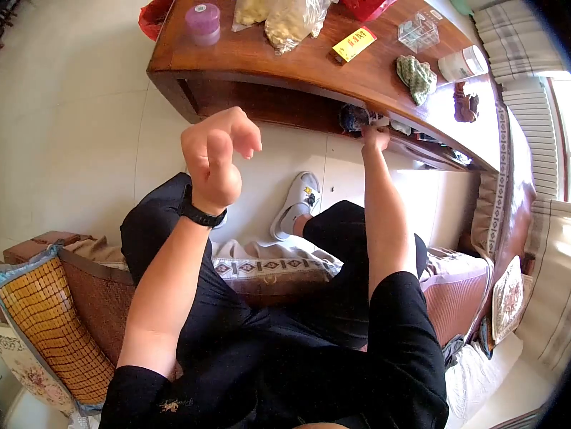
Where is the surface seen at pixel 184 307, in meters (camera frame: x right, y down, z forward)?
(-0.150, 0.140, 0.285)

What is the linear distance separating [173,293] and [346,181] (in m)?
0.818

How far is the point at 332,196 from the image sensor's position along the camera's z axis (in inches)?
36.63

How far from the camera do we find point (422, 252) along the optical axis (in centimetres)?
46.0

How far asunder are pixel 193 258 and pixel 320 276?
0.451 metres

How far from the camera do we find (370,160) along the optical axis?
19.43 inches

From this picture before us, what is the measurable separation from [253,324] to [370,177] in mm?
427

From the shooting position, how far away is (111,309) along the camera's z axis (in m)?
0.395

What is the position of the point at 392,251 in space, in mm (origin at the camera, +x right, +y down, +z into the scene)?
(179, 60, 332)

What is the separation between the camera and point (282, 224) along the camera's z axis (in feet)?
2.777

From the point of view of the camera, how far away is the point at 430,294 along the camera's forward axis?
70.0 centimetres

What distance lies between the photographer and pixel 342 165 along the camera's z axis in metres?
0.909

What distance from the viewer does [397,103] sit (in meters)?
0.442

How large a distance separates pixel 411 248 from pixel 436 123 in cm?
40.9

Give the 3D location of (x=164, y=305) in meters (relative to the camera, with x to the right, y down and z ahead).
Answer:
(-0.166, 0.128, 0.255)

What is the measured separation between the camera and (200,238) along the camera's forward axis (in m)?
0.251
